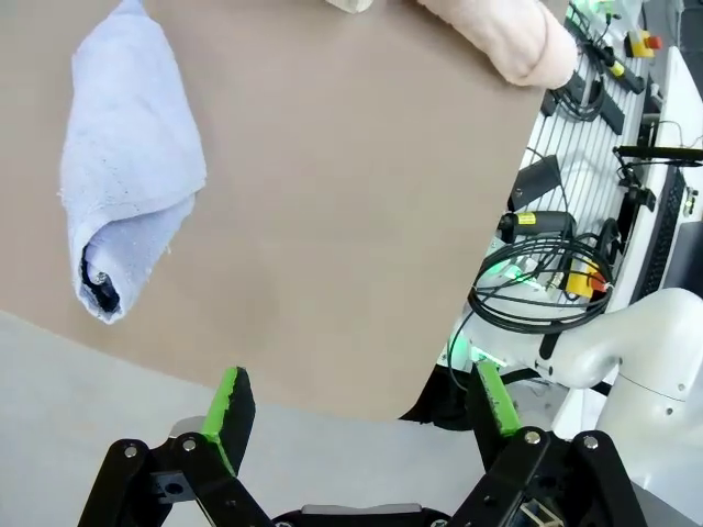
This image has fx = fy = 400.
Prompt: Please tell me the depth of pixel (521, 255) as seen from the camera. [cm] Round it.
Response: approximately 66 cm

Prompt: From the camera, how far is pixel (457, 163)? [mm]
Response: approximately 430 mm

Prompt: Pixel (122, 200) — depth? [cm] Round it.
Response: approximately 17 cm

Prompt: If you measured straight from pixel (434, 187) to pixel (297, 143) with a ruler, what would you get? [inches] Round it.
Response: approximately 6 in

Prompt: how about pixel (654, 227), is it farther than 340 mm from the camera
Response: yes

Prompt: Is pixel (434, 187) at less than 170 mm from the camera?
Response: no

